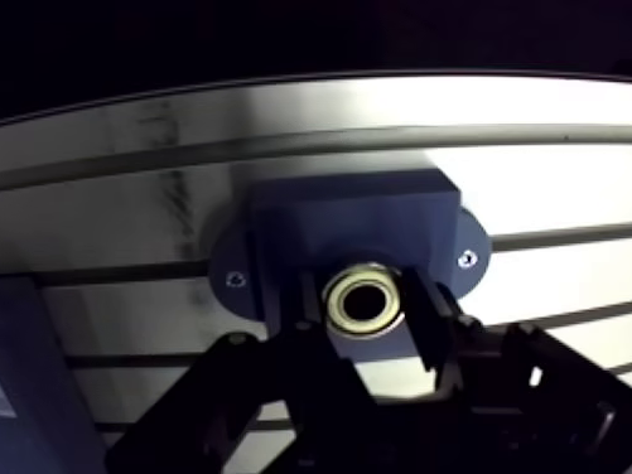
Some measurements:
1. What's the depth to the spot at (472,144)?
The camera is separated from the spot at (472,144) by 18.9 cm.
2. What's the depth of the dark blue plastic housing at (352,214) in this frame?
The distance from the camera to the dark blue plastic housing at (352,214) is 17.0 cm.
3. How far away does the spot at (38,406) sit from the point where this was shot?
The camera's distance to the spot at (38,406) comes out to 22.5 cm.
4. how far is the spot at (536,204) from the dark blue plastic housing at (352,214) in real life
The spot at (536,204) lies at a distance from the dark blue plastic housing at (352,214) of about 9.1 cm.
